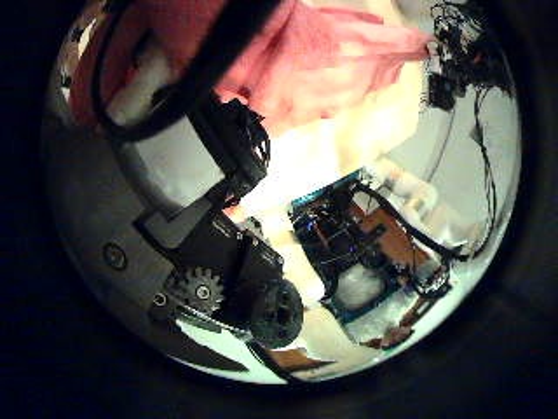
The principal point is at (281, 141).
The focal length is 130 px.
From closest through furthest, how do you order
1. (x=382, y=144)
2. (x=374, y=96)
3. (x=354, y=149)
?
(x=374, y=96) < (x=354, y=149) < (x=382, y=144)

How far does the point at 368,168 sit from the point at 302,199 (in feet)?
0.989

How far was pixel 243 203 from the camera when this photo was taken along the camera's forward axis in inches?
13.01

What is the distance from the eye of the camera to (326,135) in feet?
1.044

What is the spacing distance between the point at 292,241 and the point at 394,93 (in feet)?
1.839

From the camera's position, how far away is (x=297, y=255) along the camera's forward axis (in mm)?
259

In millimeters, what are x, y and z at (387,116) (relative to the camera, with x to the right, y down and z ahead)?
(368, -87, 370)

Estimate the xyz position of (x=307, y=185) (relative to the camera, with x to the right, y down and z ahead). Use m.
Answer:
(0.079, 0.132, 0.376)

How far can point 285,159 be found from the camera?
1.016 ft

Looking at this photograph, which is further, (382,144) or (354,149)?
(382,144)

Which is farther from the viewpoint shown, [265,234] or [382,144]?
[382,144]

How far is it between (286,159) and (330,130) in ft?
0.426

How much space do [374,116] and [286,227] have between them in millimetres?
419

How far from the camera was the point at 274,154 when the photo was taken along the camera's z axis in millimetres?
295

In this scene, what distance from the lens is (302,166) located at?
1.102 ft

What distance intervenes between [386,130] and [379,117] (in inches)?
3.28

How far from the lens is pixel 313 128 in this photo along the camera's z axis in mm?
297

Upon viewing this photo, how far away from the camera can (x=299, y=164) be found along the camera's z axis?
330 millimetres

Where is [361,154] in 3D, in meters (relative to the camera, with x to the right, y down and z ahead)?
(0.271, 0.044, 0.399)

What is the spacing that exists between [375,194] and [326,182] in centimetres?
20.9

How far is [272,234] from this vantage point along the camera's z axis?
1.030 feet

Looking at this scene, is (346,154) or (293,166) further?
(346,154)

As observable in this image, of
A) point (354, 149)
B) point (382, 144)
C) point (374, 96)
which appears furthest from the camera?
point (382, 144)
